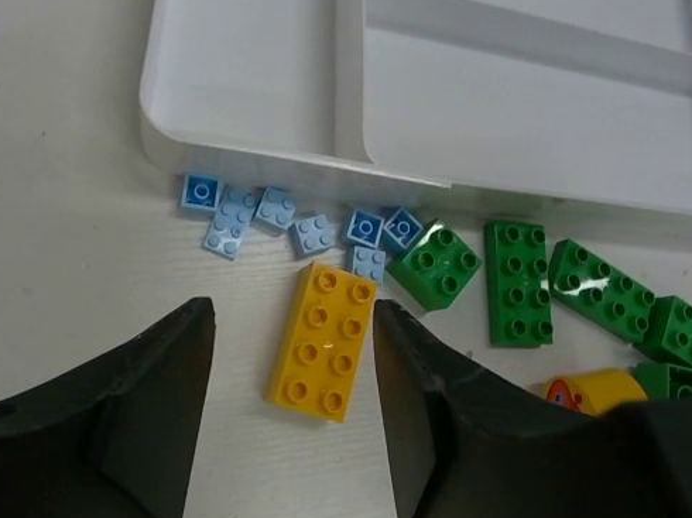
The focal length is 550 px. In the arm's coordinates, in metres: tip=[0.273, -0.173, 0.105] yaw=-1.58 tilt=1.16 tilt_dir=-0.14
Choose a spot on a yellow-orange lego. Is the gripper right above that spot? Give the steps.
Yellow-orange lego: at (326, 326)
Spot straight below the gripper: (243, 344)
Error right in the picture ≈ 0.034 m
Error up in the picture ≈ 0.006 m
Picture right, in the arm's axes = (cos(yaw), sin(yaw)) = (cos(-1.58), sin(-1.58)) = (-0.009, -1.000)
Picture up, in the arm's axes = (-sin(yaw), cos(yaw)) = (1.000, -0.009)
Move = error right × picture right + error up × picture up = 0.034 × (-0.009, -1.000) + 0.006 × (1.000, -0.009) = (0.006, -0.034) m
Target = tip + move = (0.273, -0.173) + (0.006, -0.034) = (0.279, -0.207) m
Length of the move = √(0.006² + (-0.034)²) = 0.035 m
Lined up (within 0.02 m)? 0.035 ≥ 0.02, so no
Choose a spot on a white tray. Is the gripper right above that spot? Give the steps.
White tray: at (543, 62)
Spot straight below the gripper: (243, 344)
Error right in the picture ≈ 0.173 m
Error up in the picture ≈ 0.169 m
Picture right, in the arm's axes = (cos(yaw), sin(yaw)) = (cos(-1.58), sin(-1.58)) = (-0.009, -1.000)
Picture up, in the arm's axes = (-sin(yaw), cos(yaw)) = (1.000, -0.009)
Move = error right × picture right + error up × picture up = 0.173 × (-0.009, -1.000) + 0.169 × (1.000, -0.009) = (0.167, -0.175) m
Target = tip + move = (0.273, -0.173) + (0.167, -0.175) = (0.440, -0.348) m
Length of the move = √(0.167² + (-0.175)²) = 0.242 m
Lined up (within 0.02 m)? 0.242 ≥ 0.02, so no
